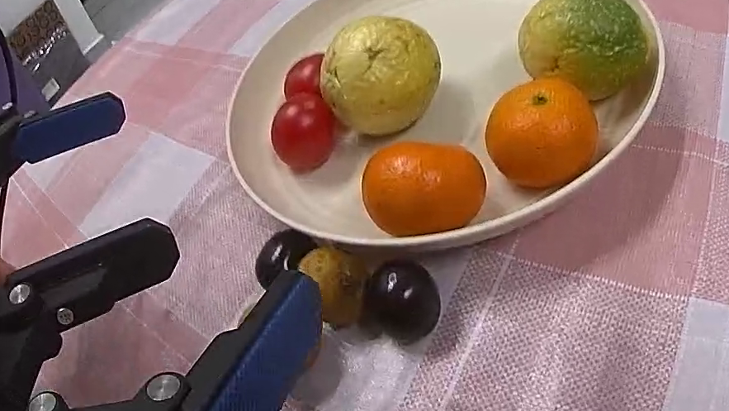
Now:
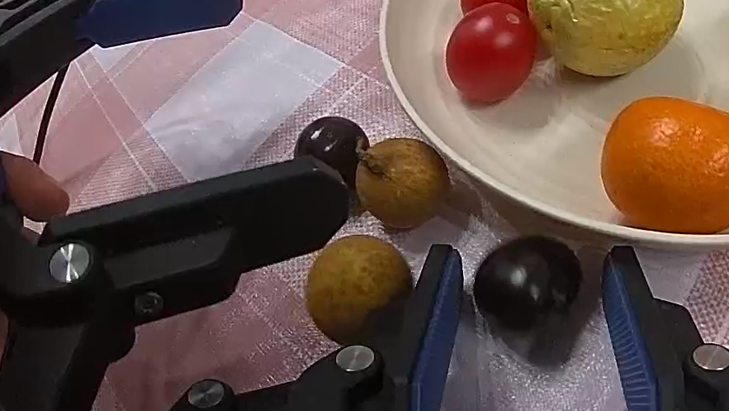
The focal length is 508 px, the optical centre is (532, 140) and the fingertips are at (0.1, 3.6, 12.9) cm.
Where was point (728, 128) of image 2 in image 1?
[438, 154]
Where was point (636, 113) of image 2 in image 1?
[376, 158]
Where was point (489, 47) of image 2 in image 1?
[297, 128]
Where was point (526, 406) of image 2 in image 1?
[349, 386]
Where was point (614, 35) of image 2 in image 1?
[376, 102]
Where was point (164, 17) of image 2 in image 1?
[73, 134]
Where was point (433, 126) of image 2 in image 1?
[263, 195]
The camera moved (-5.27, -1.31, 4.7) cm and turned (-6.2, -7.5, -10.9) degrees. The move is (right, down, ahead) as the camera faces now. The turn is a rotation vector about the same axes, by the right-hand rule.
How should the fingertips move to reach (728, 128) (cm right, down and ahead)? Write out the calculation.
Match in image 1: (438, 154)
Lens distortion: small
Corrected for the turn = (438, 154) rotated by (6.2, 7.5, 10.9) degrees = (509, 88)
Parallax in x = 509 - 728 = -219 px
Pixels from centre = 509 - 532 = -23 px
Depth = (focal length × move right - pixels from centre × move ahead) / parallax = (508 × (-5.27) - (-23) × 4.7) / (-219) = (-2677.16 - (-108.1)) / (-219) = -2569.06 / (-219) = 11.7 cm
Right of the camera ≈ 4.8 cm
Down from the camera ≈ -0.3 cm
From the fingertips = (right, down, depth) - fingertips = (4.8, -0.3, 11.7) - (0.1, 3.6, 12.9) = (4.7, -3.9, -1.2) cm
Between the fingers? no
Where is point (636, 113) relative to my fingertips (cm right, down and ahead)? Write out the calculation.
Match in image 1: (376, 158)
Lens distortion: small
Corrected for the turn = (376, 158) rotated by (6.2, 7.5, 10.9) degrees = (450, 81)
Parallax in x = 450 - 636 = -186 px
Pixels from centre = 450 - 532 = -82 px
Depth = (focal length × move right - pixels from centre × move ahead) / parallax = (508 × (-5.27) - (-82) × 4.7) / (-186) = (-2677.16 - (-385.4)) / (-186) = -2291.76 / (-186) = 12.3 cm
Right of the camera = (x - centre x) × depth / focal length = (636 - 532) × 12.3 / 508 = 2.5 cm
Down from the camera = (y - centre y) × depth / focal length = (113 - 140) × 12.3 / 508 = -0.7 cm
From the fingertips = (right, down, depth) - fingertips = (2.5, -0.7, 12.3) - (0.1, 3.6, 12.9) = (2.4, -4.3, -0.6) cm
Between the fingers? no
